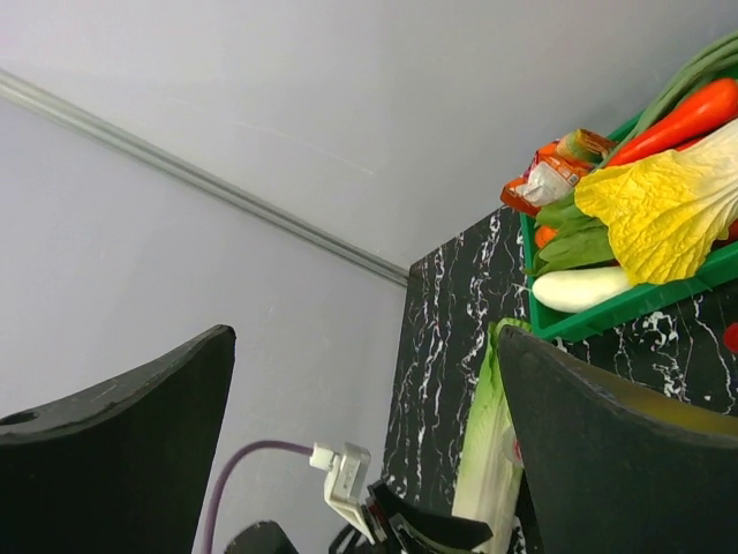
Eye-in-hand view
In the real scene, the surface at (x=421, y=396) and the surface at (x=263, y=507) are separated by 32.7 centimeters, point to point.
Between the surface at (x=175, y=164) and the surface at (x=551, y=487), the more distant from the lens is the surface at (x=175, y=164).
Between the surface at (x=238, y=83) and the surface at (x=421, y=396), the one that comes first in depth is the surface at (x=238, y=83).
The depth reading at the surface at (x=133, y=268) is 77.9 centimeters.
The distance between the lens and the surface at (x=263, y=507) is 74.9 centimeters.
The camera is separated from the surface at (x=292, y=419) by 82.8 centimeters.
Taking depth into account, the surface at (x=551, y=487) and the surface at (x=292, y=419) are 77.3 centimeters apart.
